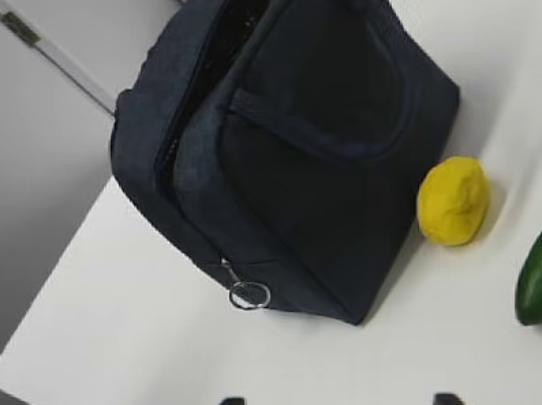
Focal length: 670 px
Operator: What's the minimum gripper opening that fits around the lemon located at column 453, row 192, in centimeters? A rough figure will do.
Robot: ~5 centimeters
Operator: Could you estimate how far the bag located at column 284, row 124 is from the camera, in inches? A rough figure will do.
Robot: ~16 inches
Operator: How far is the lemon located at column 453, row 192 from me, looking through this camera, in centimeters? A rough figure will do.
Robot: ~46 centimeters
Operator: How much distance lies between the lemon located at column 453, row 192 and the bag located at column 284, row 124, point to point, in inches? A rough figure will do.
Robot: ~5 inches
